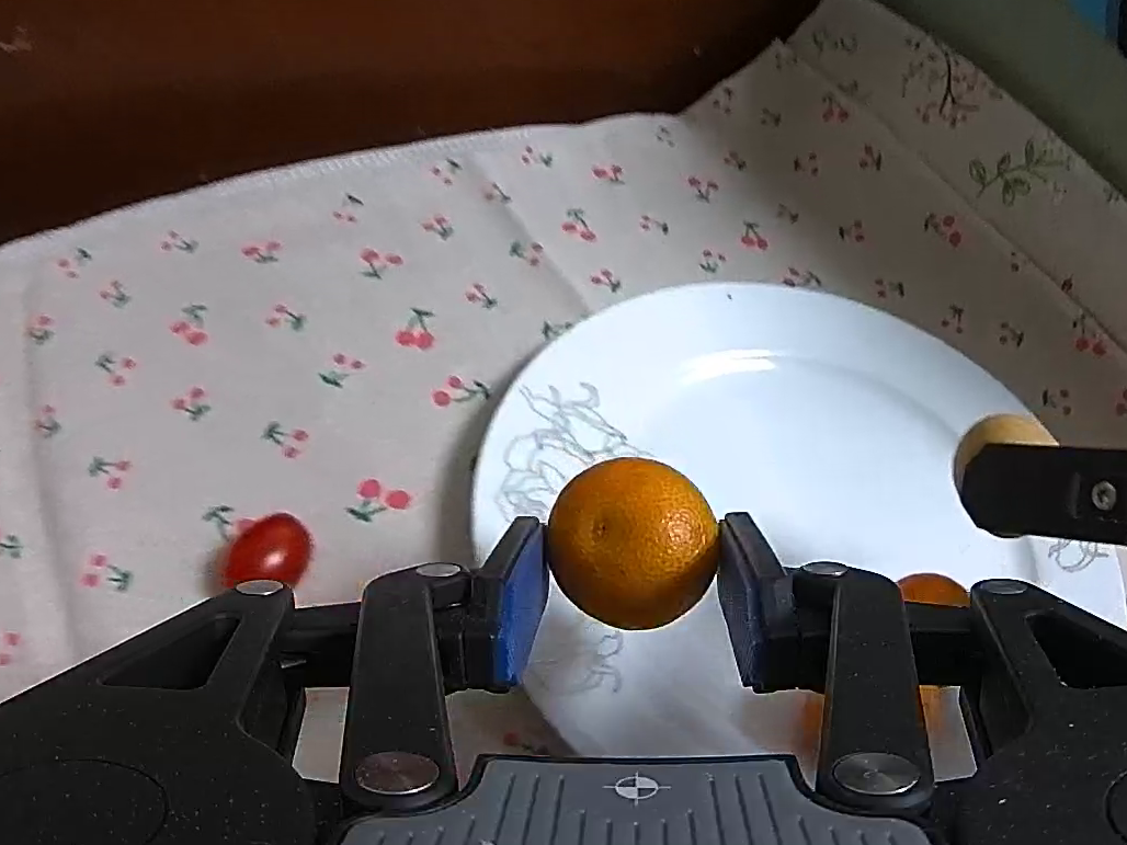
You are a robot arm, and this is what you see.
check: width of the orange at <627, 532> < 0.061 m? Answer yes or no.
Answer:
Yes.
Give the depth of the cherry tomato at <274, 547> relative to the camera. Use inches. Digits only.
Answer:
7.3
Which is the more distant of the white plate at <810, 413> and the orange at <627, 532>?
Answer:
white plate
